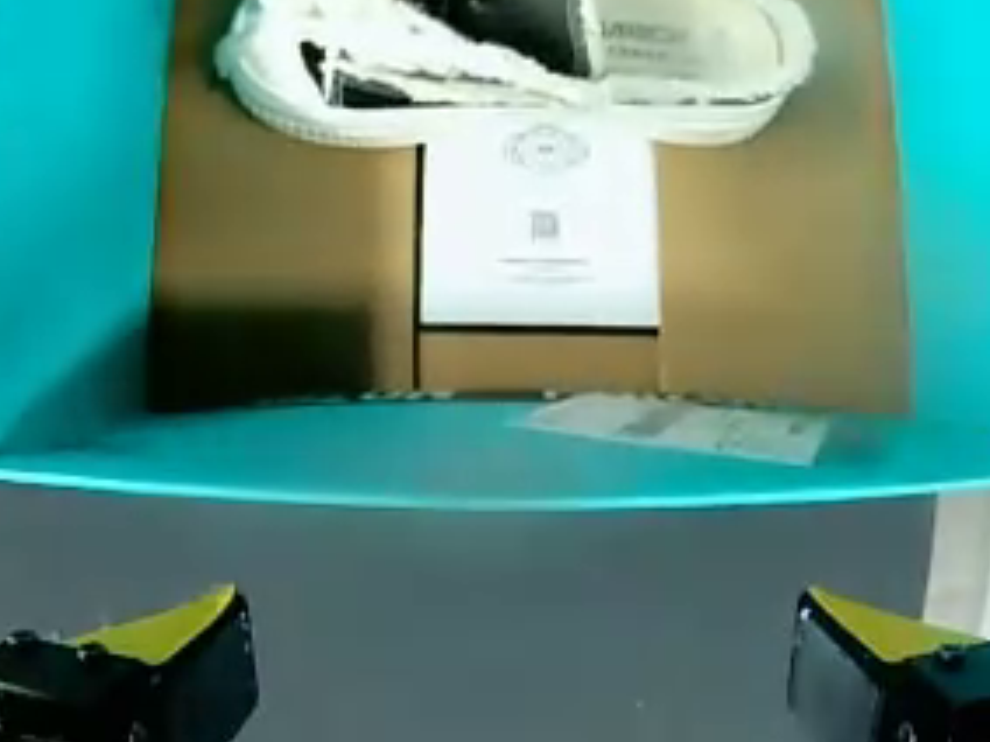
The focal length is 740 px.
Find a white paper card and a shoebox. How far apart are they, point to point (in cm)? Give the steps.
White paper card: at (536, 208), depth ~ 34.4 cm
Shoebox: at (187, 320), depth ~ 33.9 cm
Gap across the image ~ 18.1 cm
Depth gap = 34.4 - 33.9 = 0.5 cm
Distance = sqrt(gap across the image**2 + depth gap**2) = sqrt(18.1**2 + 0.5**2) = 18.1 cm
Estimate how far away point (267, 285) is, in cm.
34.1
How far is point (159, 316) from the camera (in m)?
0.339
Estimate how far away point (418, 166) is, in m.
0.342
